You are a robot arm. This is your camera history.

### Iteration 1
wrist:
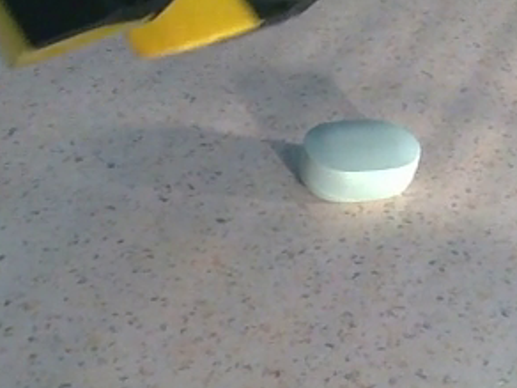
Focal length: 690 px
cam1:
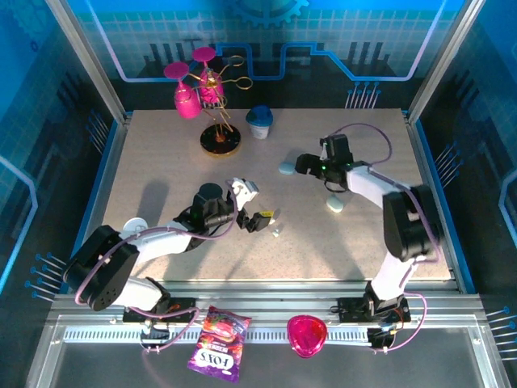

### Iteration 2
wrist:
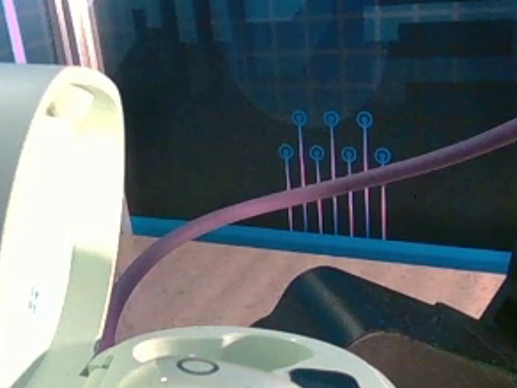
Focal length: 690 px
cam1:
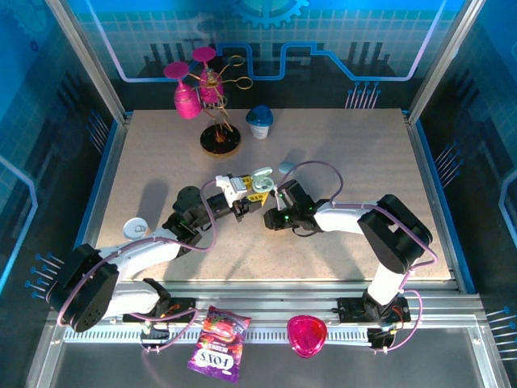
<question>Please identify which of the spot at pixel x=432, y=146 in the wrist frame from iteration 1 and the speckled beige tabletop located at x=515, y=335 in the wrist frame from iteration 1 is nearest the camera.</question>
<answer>speckled beige tabletop located at x=515, y=335 in the wrist frame from iteration 1</answer>
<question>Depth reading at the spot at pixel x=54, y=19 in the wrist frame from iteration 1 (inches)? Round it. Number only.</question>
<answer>8</answer>
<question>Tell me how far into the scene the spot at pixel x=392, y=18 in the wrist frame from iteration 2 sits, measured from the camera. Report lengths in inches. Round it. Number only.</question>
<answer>27</answer>
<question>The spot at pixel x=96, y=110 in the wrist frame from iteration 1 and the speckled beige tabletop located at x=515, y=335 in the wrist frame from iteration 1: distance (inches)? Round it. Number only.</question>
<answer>10</answer>
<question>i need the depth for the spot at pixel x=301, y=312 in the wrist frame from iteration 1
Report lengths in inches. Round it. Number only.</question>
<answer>11</answer>
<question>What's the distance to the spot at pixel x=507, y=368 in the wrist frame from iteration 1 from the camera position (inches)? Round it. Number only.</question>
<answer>11</answer>
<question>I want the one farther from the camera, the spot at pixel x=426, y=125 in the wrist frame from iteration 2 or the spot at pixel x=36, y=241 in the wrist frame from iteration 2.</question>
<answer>spot at pixel x=426, y=125 in the wrist frame from iteration 2</answer>
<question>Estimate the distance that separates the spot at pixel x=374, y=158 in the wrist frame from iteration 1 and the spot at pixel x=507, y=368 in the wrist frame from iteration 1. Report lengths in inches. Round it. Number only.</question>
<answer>4</answer>
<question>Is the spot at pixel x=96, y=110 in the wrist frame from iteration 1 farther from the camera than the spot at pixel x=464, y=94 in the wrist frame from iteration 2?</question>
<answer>no</answer>
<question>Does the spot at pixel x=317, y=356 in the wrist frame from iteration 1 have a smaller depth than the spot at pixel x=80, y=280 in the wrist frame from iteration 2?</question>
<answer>no</answer>
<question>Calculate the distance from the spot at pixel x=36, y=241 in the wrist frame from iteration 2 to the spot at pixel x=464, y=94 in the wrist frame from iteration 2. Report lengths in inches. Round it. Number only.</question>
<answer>25</answer>
